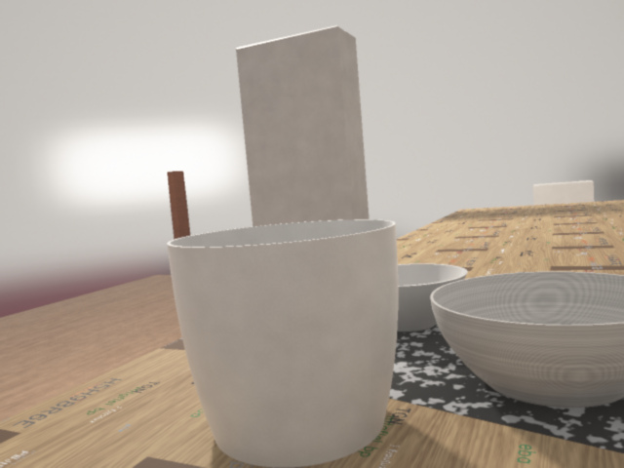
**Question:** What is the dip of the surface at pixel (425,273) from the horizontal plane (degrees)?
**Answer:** ~60 deg

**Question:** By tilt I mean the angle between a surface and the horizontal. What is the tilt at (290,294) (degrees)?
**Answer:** ~88 deg

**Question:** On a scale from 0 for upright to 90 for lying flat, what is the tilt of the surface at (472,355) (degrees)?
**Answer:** ~28 deg

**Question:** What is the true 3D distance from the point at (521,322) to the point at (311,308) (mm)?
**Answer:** ~218 mm

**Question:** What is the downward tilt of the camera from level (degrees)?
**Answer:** ~5 deg

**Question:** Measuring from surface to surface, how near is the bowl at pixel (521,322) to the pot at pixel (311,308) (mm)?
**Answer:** ~31 mm

